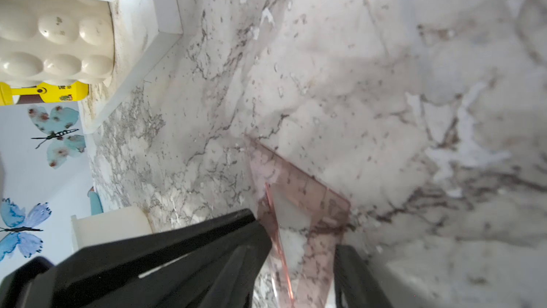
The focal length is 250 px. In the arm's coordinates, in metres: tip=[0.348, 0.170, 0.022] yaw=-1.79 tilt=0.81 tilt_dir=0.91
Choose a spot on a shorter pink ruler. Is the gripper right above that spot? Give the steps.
Shorter pink ruler: pixel (302, 288)
Going straight down, the gripper lands at: (317, 242)
Offset right in the image ≈ -0.009 m
Offset up in the image ≈ -0.027 m
Image right, in the arm's axes = (cos(yaw), sin(yaw)) = (cos(-1.79), sin(-1.79)) = (-0.217, -0.976)
Image up, in the arm's axes = (-sin(yaw), cos(yaw)) = (0.976, -0.217)
Move = offset right × image right + offset up × image up = -0.009 × (-0.217, -0.976) + (-0.027) × (0.976, -0.217) = (-0.024, 0.015) m
Goal = tip + move = (0.348, 0.170) + (-0.024, 0.015) = (0.324, 0.185) m
Length of the move = √((-0.024)² + 0.015²) = 0.028 m
Lined up (within 0.02 m)? 0.028 ≥ 0.02, so no
